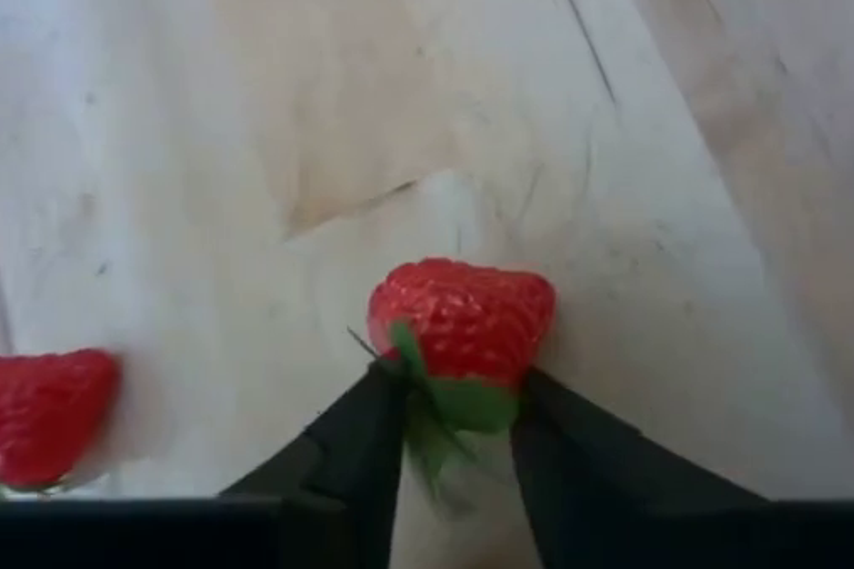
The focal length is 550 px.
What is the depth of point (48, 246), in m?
0.15
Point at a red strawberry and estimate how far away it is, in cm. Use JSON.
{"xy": [24, 404], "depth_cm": 11.9}
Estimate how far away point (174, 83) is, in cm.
14.1
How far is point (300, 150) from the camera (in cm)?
12.9
